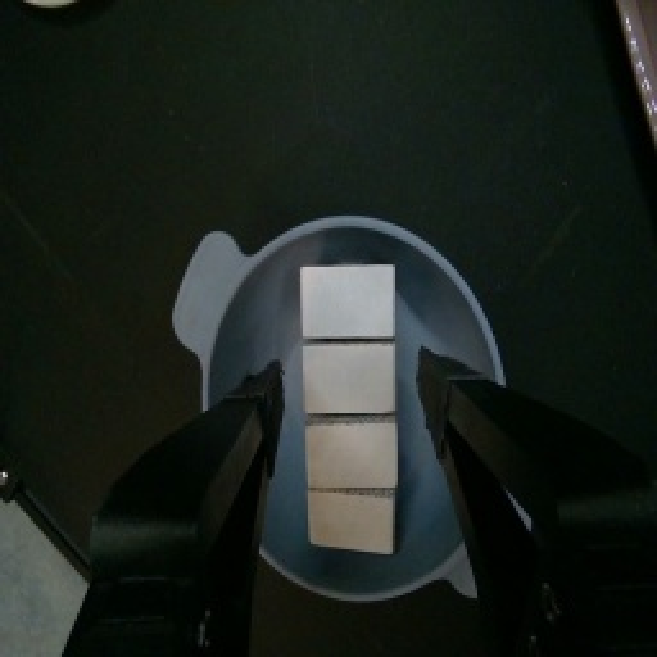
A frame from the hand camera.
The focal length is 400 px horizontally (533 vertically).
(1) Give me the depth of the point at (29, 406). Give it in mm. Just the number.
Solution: 229
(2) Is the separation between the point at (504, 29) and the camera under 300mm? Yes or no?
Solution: yes
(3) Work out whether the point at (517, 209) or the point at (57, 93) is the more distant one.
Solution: point at (57, 93)
